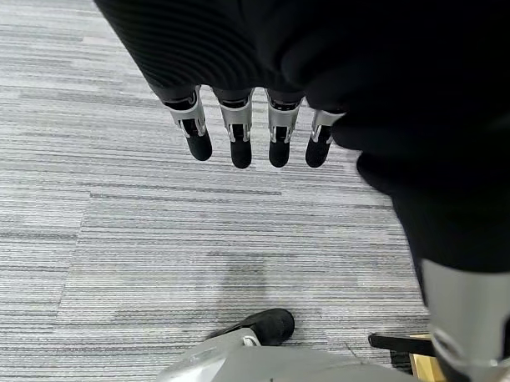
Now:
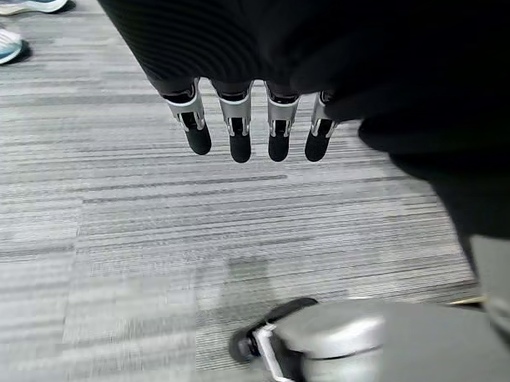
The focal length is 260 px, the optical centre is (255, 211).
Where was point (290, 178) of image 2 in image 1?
[284, 195]
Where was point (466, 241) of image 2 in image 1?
on the gripper
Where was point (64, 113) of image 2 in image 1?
[84, 110]
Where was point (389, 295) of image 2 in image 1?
[359, 319]
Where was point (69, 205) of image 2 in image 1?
[77, 197]
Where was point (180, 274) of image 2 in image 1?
[169, 273]
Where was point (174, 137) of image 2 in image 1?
[181, 143]
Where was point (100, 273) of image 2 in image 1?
[97, 264]
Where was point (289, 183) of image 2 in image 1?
[282, 200]
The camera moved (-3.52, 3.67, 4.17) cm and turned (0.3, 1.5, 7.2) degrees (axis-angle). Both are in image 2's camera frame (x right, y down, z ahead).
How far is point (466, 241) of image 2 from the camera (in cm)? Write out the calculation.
Same point in image 1: it moves with the camera, so can't triangulate
Depth by eye ≈ 11.4 cm
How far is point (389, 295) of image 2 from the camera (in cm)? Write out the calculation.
Same point in image 1: (359, 319)
Lens distortion: small
Corrected for the turn = (359, 319) rotated by (-0.3, -1.5, -7.2) degrees = (364, 306)
Shift in x = 364 - 389 = -25 px
Pixels from centre = 364 - 255 = 109 px
Depth = (focal length · move right - pixels from centre · move ahead) / shift = (260 · (-3.52) - 109 · 4.17) / (-25) = (-915.2 - 454.53) / (-25) = -1369.73 / (-25) = 54.8 cm
